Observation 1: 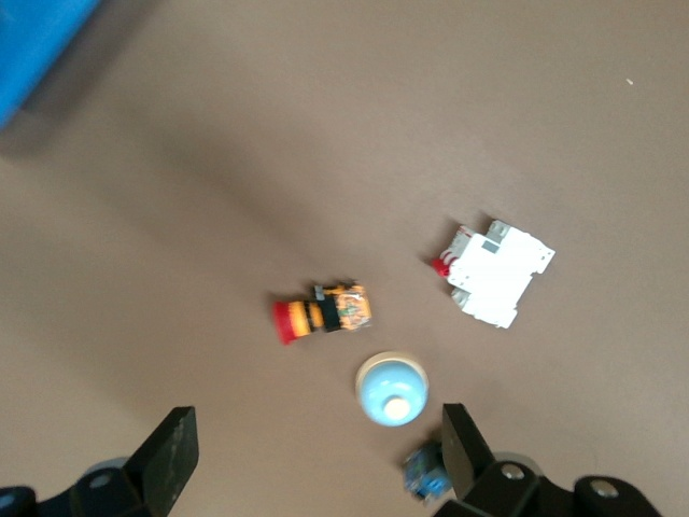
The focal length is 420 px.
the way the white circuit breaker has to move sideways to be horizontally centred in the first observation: left.
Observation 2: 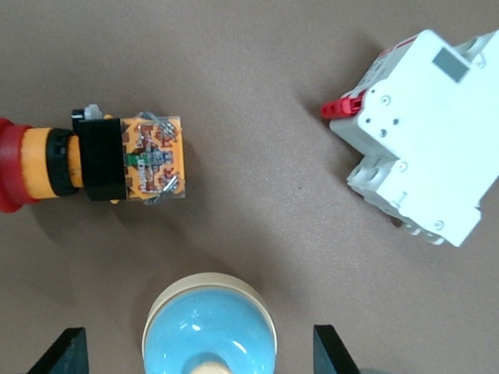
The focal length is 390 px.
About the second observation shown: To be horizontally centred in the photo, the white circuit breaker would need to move left.
